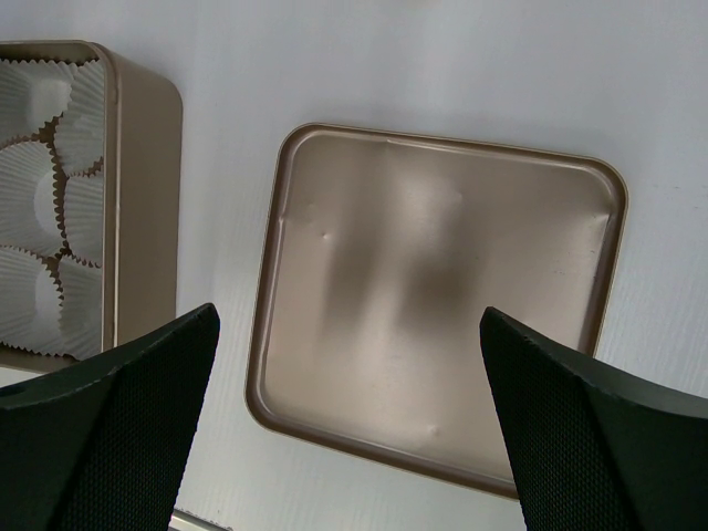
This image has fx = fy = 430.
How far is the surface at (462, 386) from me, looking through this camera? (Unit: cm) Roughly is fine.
24cm from the camera.
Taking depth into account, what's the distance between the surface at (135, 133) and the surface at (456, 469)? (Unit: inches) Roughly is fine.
Estimated: 10in.
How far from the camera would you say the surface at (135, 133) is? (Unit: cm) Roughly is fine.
23cm.
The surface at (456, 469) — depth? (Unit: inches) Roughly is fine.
Maybe 10in.
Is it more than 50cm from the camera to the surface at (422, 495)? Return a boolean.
false
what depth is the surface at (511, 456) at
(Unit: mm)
121mm from the camera.
